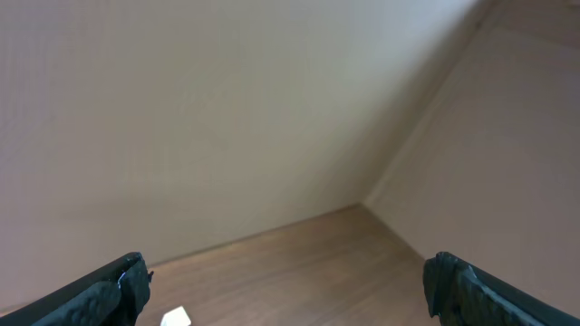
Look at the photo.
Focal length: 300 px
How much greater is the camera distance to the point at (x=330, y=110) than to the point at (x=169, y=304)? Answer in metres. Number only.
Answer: 0.092
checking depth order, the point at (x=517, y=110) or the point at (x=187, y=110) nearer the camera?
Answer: point at (x=187, y=110)
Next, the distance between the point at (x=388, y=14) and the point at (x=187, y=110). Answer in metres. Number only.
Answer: 0.364
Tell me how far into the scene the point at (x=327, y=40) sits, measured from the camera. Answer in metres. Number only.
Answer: 0.438
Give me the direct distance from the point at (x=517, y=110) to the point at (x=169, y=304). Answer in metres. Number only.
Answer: 0.847
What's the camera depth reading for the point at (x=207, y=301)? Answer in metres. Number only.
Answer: 0.500
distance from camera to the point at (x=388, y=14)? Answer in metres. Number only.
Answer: 0.486
